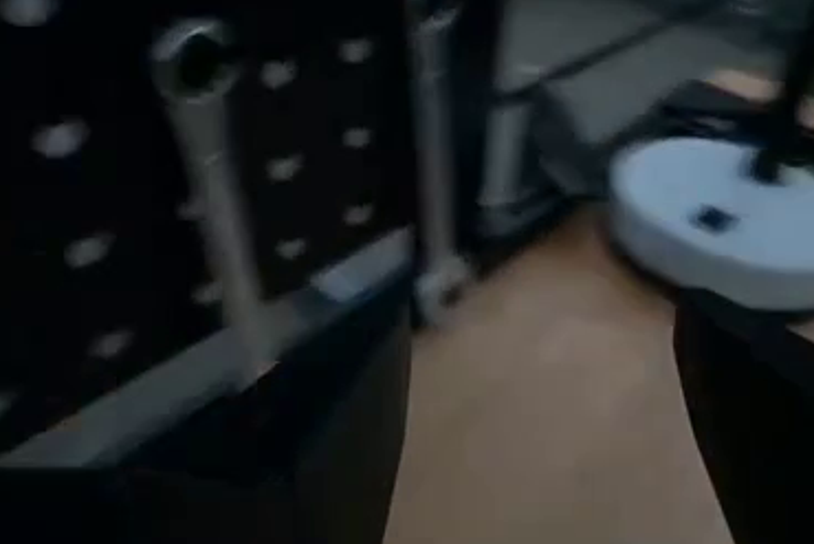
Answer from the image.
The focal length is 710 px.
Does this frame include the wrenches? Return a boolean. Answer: True
